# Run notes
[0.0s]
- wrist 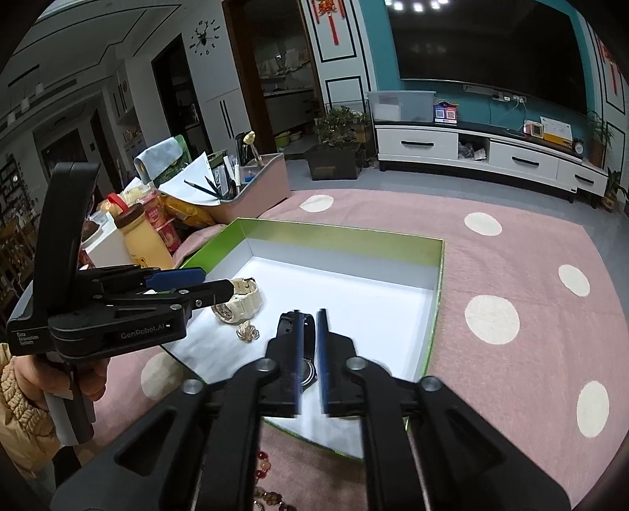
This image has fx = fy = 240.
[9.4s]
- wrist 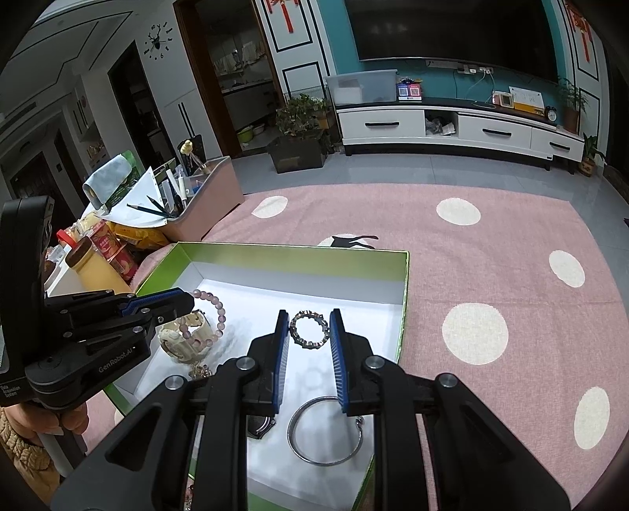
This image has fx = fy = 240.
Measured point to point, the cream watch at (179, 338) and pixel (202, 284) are 117 mm apart.
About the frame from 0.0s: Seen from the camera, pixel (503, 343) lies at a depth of 178 mm.
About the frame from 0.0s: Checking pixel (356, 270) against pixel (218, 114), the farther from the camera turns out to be pixel (218, 114).
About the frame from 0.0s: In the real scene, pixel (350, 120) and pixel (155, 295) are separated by 1936 mm, point to point.
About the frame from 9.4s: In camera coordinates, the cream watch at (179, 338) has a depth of 211 mm.
